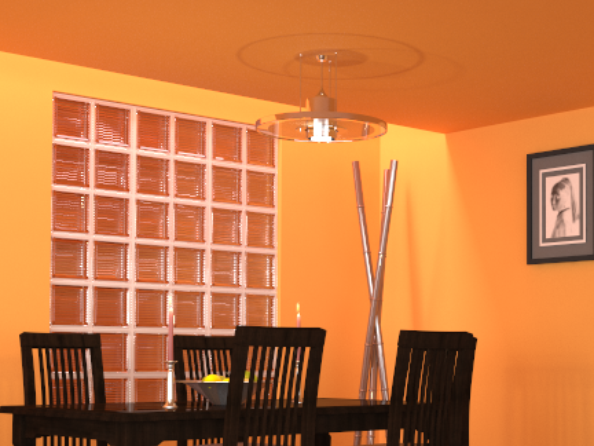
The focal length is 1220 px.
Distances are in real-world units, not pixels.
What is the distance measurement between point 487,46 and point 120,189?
1661 millimetres

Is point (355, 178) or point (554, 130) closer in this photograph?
point (554, 130)

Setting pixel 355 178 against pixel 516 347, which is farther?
pixel 355 178

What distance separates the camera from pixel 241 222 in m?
5.21

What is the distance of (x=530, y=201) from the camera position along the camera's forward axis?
4963 mm

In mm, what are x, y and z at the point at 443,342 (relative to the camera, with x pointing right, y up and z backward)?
(427, -346, -3523)

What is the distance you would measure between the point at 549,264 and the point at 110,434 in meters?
2.28

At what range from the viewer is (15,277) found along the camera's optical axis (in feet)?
14.9

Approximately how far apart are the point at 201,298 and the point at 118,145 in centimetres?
71

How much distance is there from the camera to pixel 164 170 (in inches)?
197

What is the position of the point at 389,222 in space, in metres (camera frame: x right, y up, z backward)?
(0.40, 0.00, -5.21)

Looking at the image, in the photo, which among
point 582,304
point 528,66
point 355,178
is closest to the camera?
point 528,66

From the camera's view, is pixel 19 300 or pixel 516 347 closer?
pixel 19 300

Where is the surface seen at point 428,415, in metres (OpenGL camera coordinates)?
(0.39, -0.56, -3.54)

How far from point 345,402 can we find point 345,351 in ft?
5.18

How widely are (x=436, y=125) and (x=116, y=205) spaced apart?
140 cm

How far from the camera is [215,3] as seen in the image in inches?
138

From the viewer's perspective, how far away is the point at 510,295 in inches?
198

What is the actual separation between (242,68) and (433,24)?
84 cm

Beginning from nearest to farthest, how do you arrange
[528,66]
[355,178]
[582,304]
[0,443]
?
[528,66], [0,443], [582,304], [355,178]

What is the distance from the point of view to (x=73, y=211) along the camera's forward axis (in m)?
4.72

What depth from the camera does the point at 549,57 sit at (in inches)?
159

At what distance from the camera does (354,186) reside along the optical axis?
5.61m
